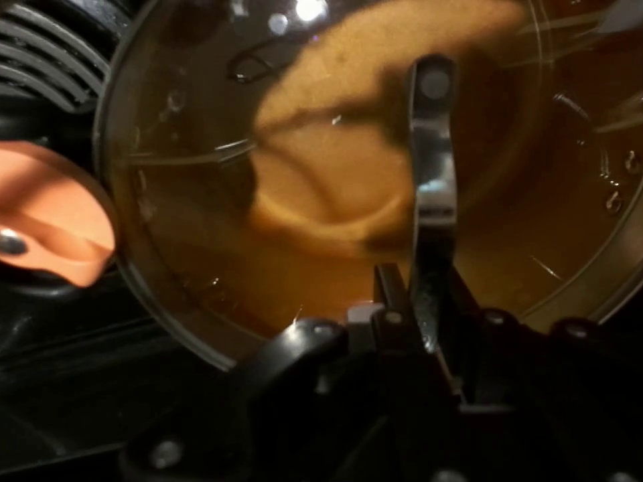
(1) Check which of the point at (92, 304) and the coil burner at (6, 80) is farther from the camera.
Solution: The point at (92, 304).
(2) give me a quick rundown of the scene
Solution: A round pan with a clear cover sits on a dark stovetop, with a flat tan piece of food visible through the cover. An orange handle sticks out on the left, and part of a coil burner shows in the top left corner. The black gripper comes in from the bottom, in front of a curved metal handle on the cover.
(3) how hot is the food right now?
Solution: Can't tell from a photo.
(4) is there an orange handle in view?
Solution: Yes, there's an orange one at the left edge.
